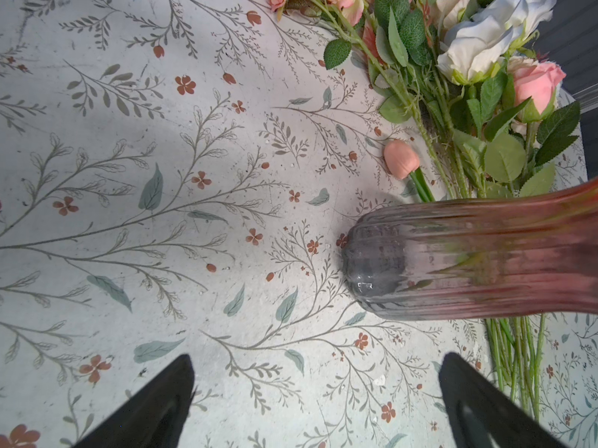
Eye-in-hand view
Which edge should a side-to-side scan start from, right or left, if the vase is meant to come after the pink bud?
left

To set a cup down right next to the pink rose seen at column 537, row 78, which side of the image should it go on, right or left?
right

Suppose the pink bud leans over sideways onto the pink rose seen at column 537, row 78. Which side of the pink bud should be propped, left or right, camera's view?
right

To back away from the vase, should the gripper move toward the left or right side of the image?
left

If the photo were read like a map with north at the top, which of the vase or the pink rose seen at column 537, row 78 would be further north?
the pink rose

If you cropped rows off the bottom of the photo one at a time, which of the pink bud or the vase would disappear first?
the vase

